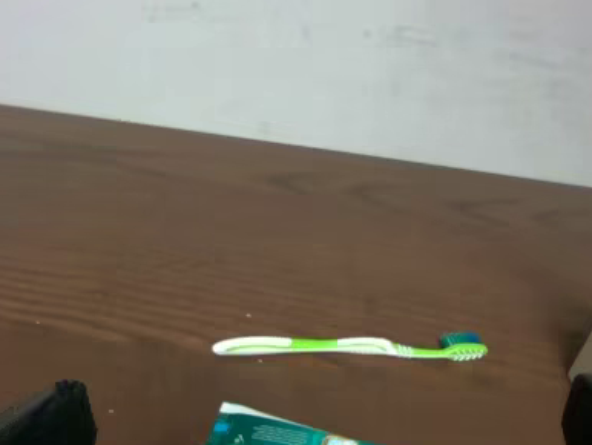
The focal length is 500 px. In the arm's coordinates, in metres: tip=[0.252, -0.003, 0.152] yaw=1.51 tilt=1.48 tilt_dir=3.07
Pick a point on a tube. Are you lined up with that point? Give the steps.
Tube: pixel (256, 439)
Where the gripper would land if it went straight down: below the picture
Error right in the picture ≈ -0.008 m
Error up in the picture ≈ 0.100 m
Picture right, in the arm's axes = (cos(yaw), sin(yaw)) = (cos(1.51), sin(1.51)) = (0.061, 0.998)
Picture up, in the arm's axes = (-sin(yaw), cos(yaw)) = (-0.998, 0.061)
Move = error right * picture right + error up * picture up = -0.008 * (0.061, 0.998) + 0.100 * (-0.998, 0.061) = (-0.100, -0.002) m
New position = tip + move = (0.252, -0.003) + (-0.100, -0.002) = (0.152, -0.005) m
Length of the move = sqrt((-0.100)^2 + (-0.002)^2) = 0.100 m
Lined up (within 0.02 m)? 0.100 >= 0.02, so no
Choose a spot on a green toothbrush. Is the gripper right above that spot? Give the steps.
Green toothbrush: pixel (460, 347)
Where the gripper would land if it went straight down: below the picture
Error right in the picture ≈ 0.126 m
Error up in the picture ≈ 0.191 m
Picture right, in the arm's axes = (cos(yaw), sin(yaw)) = (cos(1.51), sin(1.51)) = (0.061, 0.998)
Picture up, in the arm's axes = (-sin(yaw), cos(yaw)) = (-0.998, 0.061)
Move = error right * picture right + error up * picture up = 0.126 * (0.061, 0.998) + 0.191 * (-0.998, 0.061) = (-0.183, 0.137) m
New position = tip + move = (0.252, -0.003) + (-0.183, 0.137) = (0.069, 0.134) m
Length of the move = sqrt((-0.183)^2 + 0.137^2) = 0.229 m
Lined up (within 0.02 m)? 0.229 >= 0.02, so no
